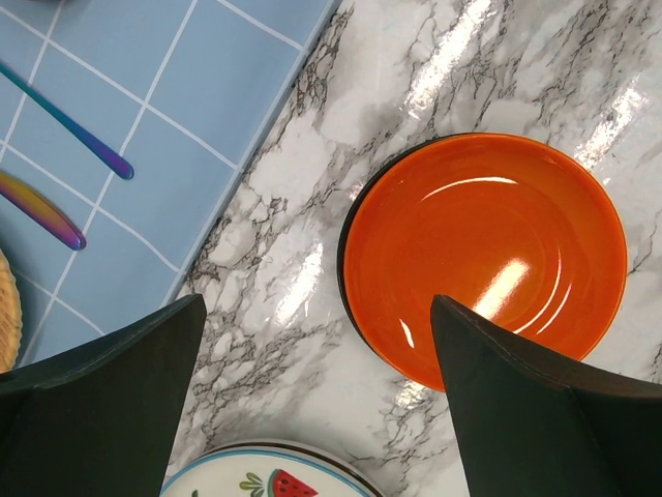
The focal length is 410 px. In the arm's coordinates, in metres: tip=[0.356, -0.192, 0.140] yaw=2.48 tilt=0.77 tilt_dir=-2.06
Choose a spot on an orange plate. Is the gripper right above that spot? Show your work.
Orange plate: at (492, 222)
Spot straight below the gripper: (348, 268)
Gap right in the picture ≈ 0.083 m
Gap up in the picture ≈ 0.027 m
Picture right, in the arm's axes = (cos(yaw), sin(yaw)) = (cos(2.48), sin(2.48)) = (-0.789, 0.614)
Picture up, in the arm's axes = (-sin(yaw), cos(yaw)) = (-0.614, -0.789)
Move = gap right × picture right + gap up × picture up = 0.083 × (-0.789, 0.614) + 0.027 × (-0.614, -0.789) = (-0.082, 0.030) m
Goal = tip + move = (0.356, -0.192) + (-0.082, 0.030) = (0.274, -0.162) m
Distance to move = √((-0.082)² + 0.030²) = 0.087 m
Lined up (within 0.02 m)? 0.087 ≥ 0.02, so no
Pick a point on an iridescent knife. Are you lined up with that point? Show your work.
Iridescent knife: at (14, 191)
Spot straight below the gripper: (348, 268)
Gap right in the picture ≈ -0.248 m
Gap up in the picture ≈ 0.048 m
Picture right, in the arm's axes = (cos(yaw), sin(yaw)) = (cos(2.48), sin(2.48)) = (-0.789, 0.614)
Picture up, in the arm's axes = (-sin(yaw), cos(yaw)) = (-0.614, -0.789)
Move = gap right × picture right + gap up × picture up = -0.248 × (-0.789, 0.614) + 0.048 × (-0.614, -0.789) = (0.166, -0.190) m
Goal = tip + move = (0.356, -0.192) + (0.166, -0.190) = (0.522, -0.382) m
Distance to move = √(0.166² + (-0.190)²) = 0.252 m
Lined up (within 0.02 m)? 0.252 ≥ 0.02, so no
